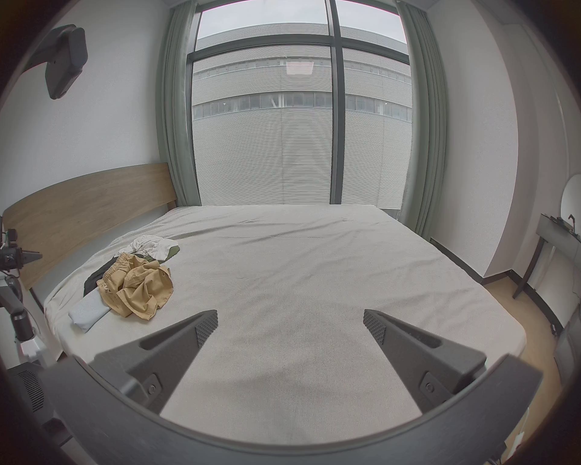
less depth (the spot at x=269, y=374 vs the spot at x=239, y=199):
The spot at x=269, y=374.
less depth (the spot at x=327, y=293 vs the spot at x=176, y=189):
The spot at x=327, y=293.
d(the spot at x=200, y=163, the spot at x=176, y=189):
0.36 m.
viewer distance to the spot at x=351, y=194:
1.39 m.
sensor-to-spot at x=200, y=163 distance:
1.38 m.
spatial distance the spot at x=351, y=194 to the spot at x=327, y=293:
1.19 m.
